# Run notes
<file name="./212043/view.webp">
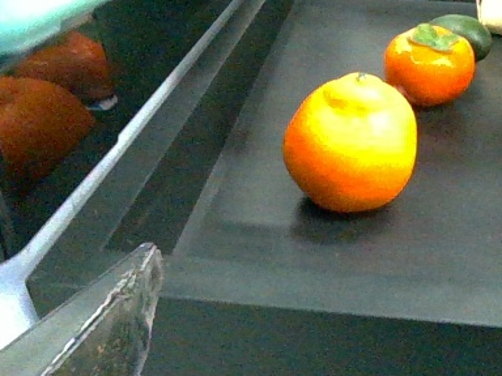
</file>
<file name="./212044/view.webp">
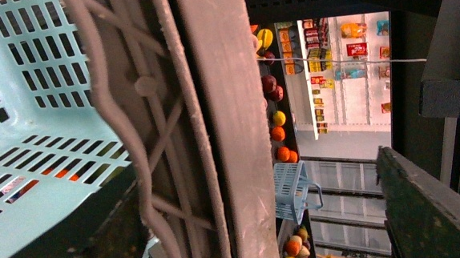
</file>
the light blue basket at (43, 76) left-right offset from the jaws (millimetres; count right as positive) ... -200
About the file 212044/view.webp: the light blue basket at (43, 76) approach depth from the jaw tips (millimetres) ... 191
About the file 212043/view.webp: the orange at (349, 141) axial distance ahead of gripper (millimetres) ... 204
